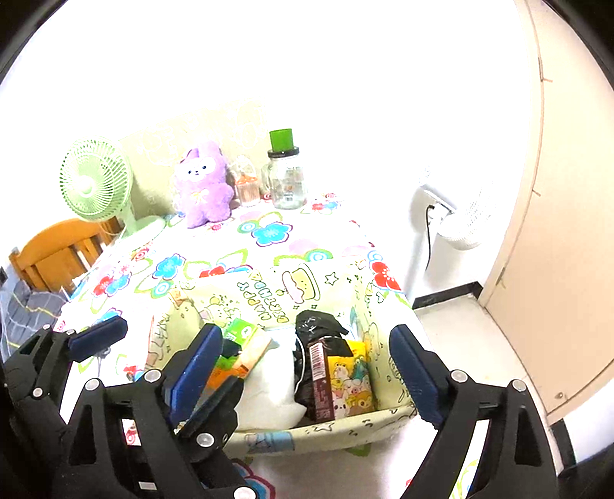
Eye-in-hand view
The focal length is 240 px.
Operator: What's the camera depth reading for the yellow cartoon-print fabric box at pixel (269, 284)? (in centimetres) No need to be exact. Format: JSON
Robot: {"result_cm": 23}
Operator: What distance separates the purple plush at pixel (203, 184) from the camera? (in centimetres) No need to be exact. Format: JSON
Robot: {"result_cm": 51}
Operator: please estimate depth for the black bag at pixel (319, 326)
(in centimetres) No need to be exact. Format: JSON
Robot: {"result_cm": 22}
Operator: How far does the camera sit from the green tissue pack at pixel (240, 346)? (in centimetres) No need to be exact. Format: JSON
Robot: {"result_cm": 20}
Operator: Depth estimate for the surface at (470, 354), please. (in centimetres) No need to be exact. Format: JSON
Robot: {"result_cm": 90}
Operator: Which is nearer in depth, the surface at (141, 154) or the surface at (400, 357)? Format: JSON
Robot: {"result": "surface at (400, 357)"}
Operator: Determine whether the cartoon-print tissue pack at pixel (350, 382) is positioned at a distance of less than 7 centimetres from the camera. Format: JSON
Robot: {"result": false}
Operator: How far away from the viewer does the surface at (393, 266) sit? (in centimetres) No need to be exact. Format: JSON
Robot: {"result_cm": 92}
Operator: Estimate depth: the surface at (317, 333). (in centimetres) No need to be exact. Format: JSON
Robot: {"result_cm": 22}
